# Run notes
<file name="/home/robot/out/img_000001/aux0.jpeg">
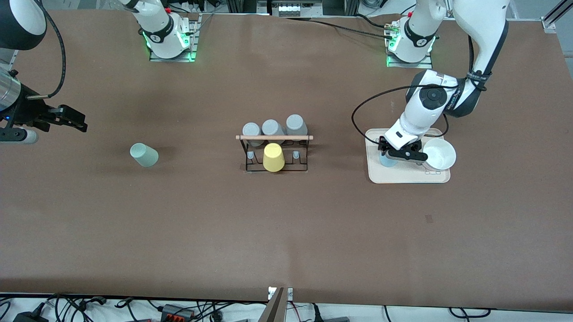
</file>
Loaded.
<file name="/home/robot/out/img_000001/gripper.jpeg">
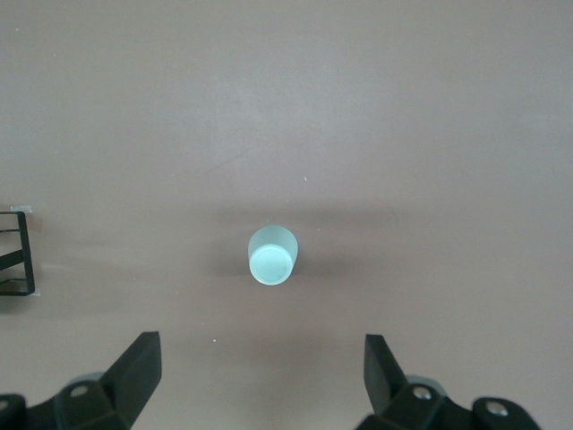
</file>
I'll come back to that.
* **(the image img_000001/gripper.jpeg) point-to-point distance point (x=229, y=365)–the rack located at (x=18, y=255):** 36 centimeters
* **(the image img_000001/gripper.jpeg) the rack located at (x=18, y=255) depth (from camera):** 51 centimeters
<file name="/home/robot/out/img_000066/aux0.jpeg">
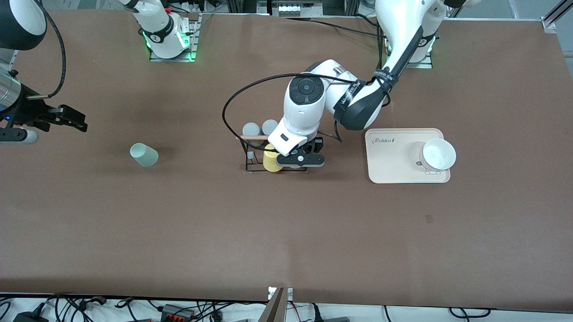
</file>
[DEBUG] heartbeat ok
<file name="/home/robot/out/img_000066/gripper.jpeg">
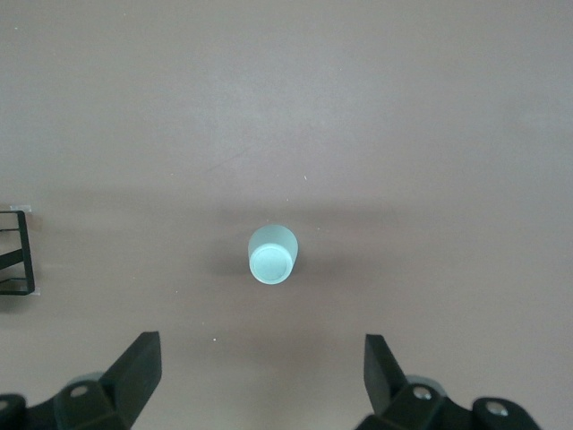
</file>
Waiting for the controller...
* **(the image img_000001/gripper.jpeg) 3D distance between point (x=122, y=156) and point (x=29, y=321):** 31 centimeters
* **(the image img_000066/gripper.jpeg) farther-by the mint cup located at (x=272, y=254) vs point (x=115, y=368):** 33 centimeters
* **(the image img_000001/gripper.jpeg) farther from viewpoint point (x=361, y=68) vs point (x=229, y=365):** point (x=229, y=365)
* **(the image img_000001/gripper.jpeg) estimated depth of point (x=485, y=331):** 56 centimeters
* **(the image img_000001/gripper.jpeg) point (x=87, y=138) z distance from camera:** 50 centimeters
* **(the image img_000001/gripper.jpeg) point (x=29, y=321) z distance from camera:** 55 centimeters
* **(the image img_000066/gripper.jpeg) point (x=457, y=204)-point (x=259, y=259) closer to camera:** point (x=259, y=259)
